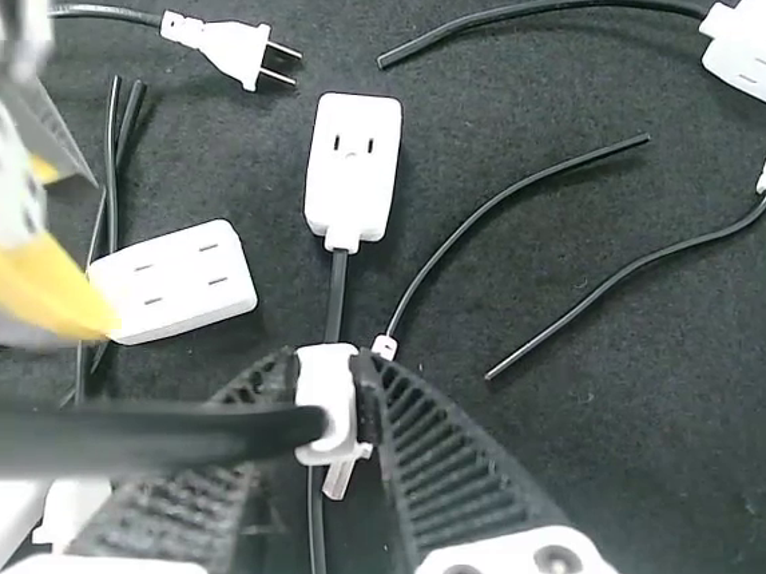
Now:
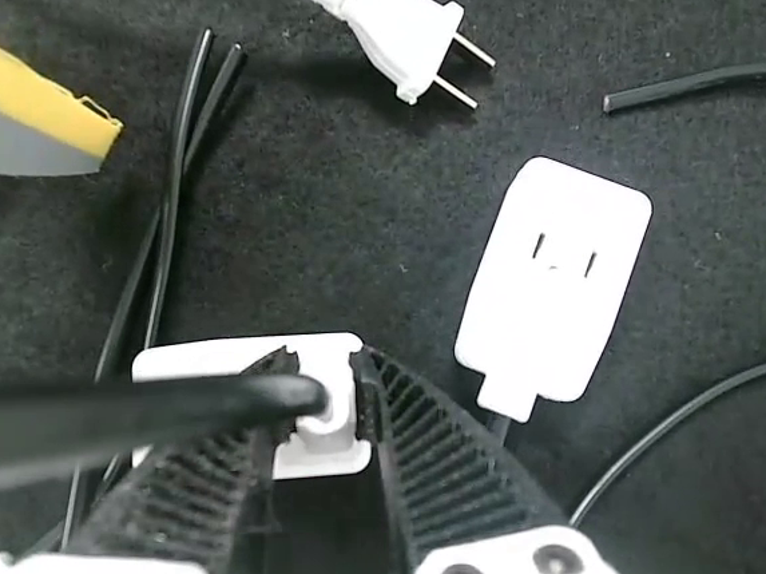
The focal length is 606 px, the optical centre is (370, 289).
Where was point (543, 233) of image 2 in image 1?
[338, 134]
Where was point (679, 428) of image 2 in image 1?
[469, 243]
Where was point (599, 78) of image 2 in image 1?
[373, 50]
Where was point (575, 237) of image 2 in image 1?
[358, 132]
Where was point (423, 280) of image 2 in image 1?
[284, 193]
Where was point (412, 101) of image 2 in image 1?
[253, 89]
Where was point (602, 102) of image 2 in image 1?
[377, 63]
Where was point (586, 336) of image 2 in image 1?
[377, 186]
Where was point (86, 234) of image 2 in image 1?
[61, 215]
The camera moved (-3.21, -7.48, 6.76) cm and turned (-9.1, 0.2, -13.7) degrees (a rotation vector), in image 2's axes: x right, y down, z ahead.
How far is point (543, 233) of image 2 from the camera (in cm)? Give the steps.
Match in image 1: (338, 134)
Lens distortion: small
With the camera's turn undone = (338, 134) rotated by (9.1, -0.2, 13.7) degrees = (386, 23)
Parallax in y = 23 − 233 = -210 px
Pixels from centre = 23 − 289 = -266 px
Depth = (focal length × move down − pixels from centre × move ahead) ÷ parallax = (606 × (-7.48) − (-266) × 6.76) ÷ (-210) = (-4532.88 − (-1798.16)) ÷ (-210) = -2734.72 ÷ (-210) = 13.0 cm
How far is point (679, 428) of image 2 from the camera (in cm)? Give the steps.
Match in image 1: (469, 243)
Lens distortion: small
With the camera's turn undone = (469, 243) rotated by (9.1, -0.2, 13.7) degrees = (489, 171)
Parallax in y = 171 − 428 = -257 px
Pixels from centre = 171 − 289 = -118 px
Depth = (focal length × move down − pixels from centre × move ahead) ÷ parallax = (606 × (-7.48) − (-118) × 6.76) ÷ (-257) = (-4532.88 − (-797.68)) ÷ (-257) = -3735.2 ÷ (-257) = 14.5 cm
